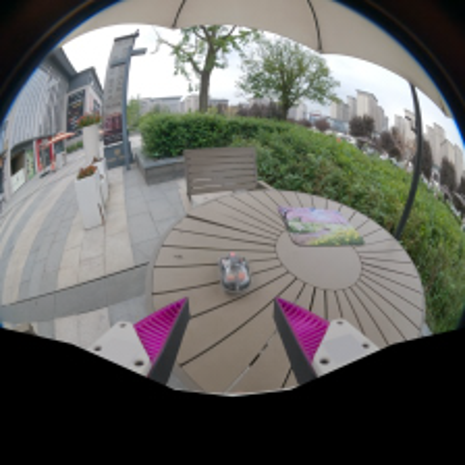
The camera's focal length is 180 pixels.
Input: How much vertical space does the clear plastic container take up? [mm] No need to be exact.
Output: About 25 millimetres
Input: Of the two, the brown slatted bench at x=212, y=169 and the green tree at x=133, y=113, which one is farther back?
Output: The green tree
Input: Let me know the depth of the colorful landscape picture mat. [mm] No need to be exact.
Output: About 528 millimetres
